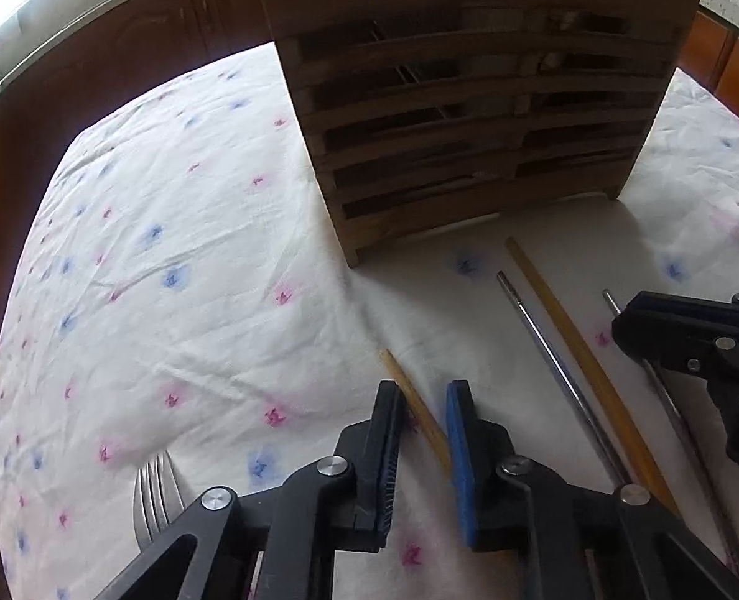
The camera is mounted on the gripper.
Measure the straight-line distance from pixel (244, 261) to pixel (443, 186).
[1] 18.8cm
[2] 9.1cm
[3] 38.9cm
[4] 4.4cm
2
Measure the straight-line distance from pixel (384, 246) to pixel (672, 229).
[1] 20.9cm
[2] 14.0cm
2
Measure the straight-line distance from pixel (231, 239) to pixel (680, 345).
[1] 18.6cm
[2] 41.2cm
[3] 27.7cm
1
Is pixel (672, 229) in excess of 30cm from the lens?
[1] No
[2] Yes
1
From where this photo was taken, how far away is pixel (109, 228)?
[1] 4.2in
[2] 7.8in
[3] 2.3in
2
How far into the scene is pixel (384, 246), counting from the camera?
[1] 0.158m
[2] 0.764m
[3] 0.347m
1
